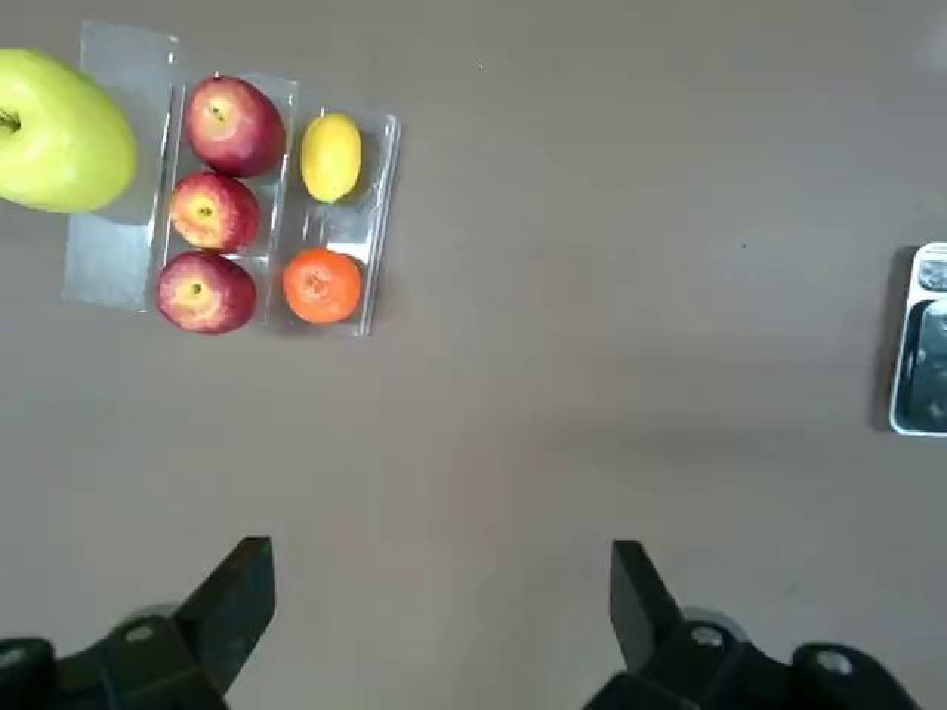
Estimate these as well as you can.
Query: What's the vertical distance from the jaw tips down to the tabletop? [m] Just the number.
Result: 0.489
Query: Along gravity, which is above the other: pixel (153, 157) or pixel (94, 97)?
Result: pixel (94, 97)
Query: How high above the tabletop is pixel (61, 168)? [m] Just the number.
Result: 0.229
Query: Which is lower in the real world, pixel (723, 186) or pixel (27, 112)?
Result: pixel (723, 186)
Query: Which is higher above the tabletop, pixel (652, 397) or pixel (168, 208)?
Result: pixel (168, 208)
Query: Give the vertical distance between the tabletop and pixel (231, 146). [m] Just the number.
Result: 0.149
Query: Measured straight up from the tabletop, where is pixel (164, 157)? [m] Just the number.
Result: 0.139
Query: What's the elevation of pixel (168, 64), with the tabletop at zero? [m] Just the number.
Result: 0.138
